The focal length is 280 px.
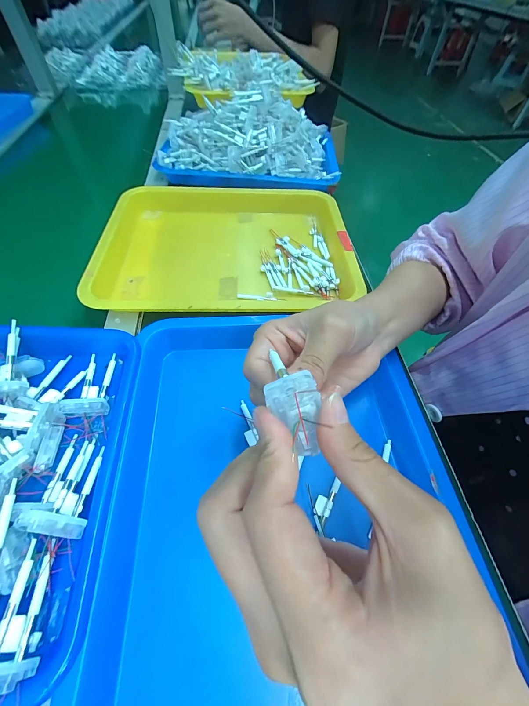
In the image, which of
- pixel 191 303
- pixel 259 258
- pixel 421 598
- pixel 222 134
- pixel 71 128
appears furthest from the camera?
pixel 71 128

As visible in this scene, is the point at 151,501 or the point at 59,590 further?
the point at 151,501

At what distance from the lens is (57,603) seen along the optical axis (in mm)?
182

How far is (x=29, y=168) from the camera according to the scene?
716 mm

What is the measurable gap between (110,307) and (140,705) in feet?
1.005

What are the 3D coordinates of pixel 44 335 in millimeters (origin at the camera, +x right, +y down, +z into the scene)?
(-206, -16, 263)

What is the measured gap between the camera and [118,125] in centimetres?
86.7

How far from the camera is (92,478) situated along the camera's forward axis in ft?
0.710

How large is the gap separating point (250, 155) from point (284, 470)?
543 millimetres

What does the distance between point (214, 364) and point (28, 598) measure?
0.705 feet

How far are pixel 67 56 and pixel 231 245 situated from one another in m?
1.032

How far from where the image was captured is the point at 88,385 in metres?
0.257

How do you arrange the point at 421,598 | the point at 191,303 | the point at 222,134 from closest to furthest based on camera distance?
the point at 421,598 → the point at 191,303 → the point at 222,134

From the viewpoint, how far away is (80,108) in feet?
2.709

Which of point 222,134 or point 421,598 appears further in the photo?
point 222,134

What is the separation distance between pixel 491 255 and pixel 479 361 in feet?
0.287

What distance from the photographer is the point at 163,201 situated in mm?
452

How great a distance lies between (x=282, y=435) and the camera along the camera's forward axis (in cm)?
10.2

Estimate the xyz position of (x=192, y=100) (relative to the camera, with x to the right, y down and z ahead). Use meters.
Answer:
(-0.142, -0.499, 0.559)

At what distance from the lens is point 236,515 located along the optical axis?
0.320 feet

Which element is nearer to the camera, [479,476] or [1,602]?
[1,602]

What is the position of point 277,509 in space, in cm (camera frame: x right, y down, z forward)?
(0.4, 4.6, 8.4)

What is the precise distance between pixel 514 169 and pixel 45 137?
3.300ft
